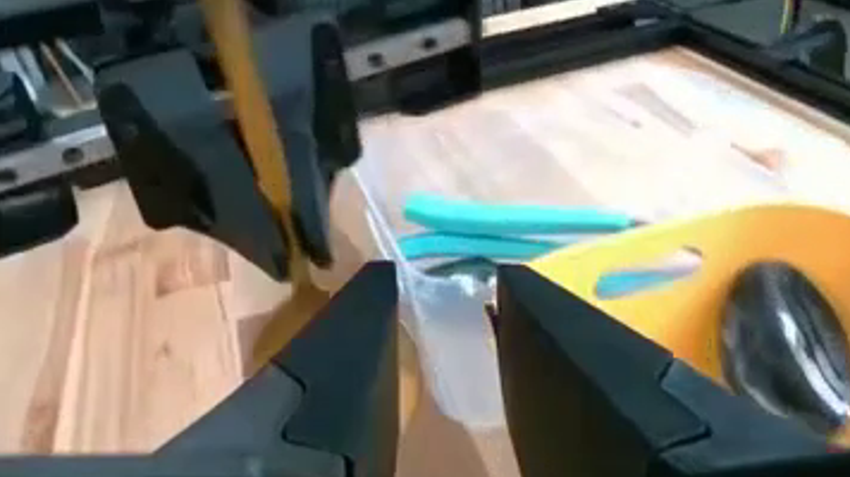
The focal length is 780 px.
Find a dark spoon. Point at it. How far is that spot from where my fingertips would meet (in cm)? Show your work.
Where the fingertips would meet: at (458, 288), depth ≈ 10.9 cm
Dark spoon: at (789, 335), depth ≈ 27.2 cm
Ahead = object depth - fingertip depth = 27.2 - 10.9 = 16.3 cm
Right of the fingertips ≈ 13.3 cm
Down from the fingertips ≈ 4.5 cm
Distance = √(ahead² + right² + down²) = √(16.3² + 13.3² + 4.5²) = 21.5 cm
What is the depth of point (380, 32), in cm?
26.4
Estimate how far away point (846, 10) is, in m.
3.043
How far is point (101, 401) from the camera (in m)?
0.368
